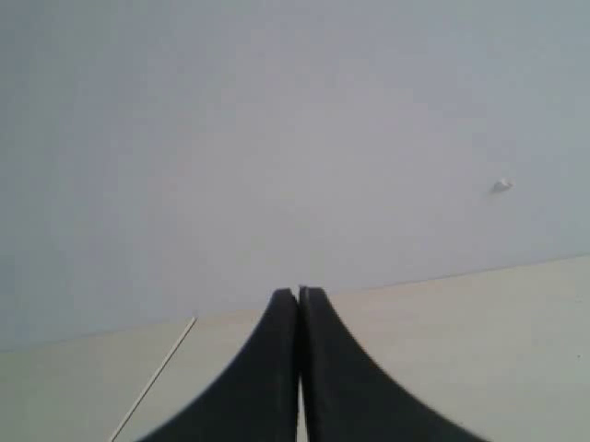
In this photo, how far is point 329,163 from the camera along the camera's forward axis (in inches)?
24.89

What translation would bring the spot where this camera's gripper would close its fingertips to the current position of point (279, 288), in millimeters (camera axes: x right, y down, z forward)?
(-23, 108, 599)

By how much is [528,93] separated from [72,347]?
0.81 meters

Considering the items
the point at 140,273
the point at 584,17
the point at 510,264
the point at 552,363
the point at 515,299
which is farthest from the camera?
the point at 140,273

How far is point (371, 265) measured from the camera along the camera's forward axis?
27.00 inches

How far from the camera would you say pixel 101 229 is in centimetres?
71.3

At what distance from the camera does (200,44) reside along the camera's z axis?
590mm

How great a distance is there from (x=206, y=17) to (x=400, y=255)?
42.3 centimetres

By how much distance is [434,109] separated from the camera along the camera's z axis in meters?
0.59

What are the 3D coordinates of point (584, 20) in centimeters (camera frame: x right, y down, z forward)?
(33.9, -21.0, 53.3)

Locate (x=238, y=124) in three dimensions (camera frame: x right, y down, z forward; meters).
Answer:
(-0.076, -0.105, 0.625)

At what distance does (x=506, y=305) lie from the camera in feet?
1.92

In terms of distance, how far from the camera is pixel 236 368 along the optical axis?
0.260ft

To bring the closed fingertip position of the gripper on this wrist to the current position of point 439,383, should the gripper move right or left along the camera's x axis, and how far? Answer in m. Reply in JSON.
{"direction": "right", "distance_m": 0.150}

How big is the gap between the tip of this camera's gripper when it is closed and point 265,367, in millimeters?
41

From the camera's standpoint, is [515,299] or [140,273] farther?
[140,273]

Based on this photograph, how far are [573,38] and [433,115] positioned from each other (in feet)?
0.58

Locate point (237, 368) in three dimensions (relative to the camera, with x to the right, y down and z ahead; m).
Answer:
(-0.010, 0.029, 0.079)

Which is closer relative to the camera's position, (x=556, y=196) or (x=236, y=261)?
(x=556, y=196)

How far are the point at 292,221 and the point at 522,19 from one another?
387 millimetres

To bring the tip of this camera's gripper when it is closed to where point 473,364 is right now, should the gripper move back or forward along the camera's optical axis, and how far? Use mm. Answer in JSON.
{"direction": "forward", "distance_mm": 372}

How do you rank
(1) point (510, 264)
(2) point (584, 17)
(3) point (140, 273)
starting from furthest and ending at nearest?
(3) point (140, 273), (1) point (510, 264), (2) point (584, 17)

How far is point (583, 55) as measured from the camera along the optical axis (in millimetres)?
547

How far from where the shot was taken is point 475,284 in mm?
652

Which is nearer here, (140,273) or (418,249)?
(418,249)

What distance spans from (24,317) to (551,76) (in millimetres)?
892

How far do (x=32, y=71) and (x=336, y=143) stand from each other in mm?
427
